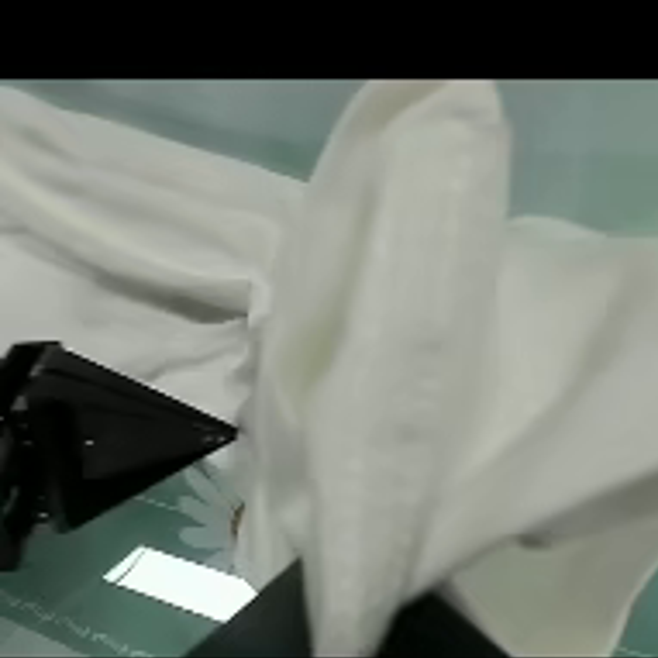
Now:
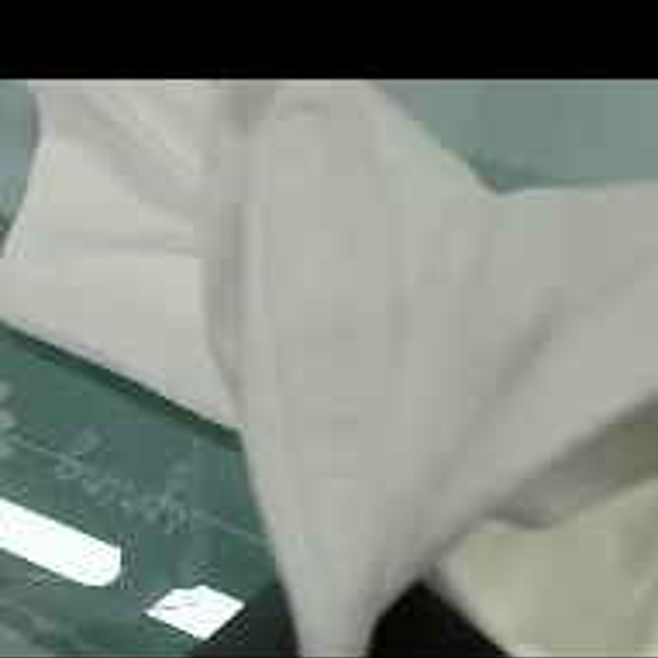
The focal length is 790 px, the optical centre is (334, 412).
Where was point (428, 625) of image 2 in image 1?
on the gripper
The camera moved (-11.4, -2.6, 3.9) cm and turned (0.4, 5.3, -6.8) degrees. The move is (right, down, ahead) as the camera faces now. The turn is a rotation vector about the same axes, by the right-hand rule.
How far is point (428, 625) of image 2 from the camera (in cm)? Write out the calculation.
In image 1: it moves with the camera, so can't triangulate
Depth by eye ≈ 14.4 cm
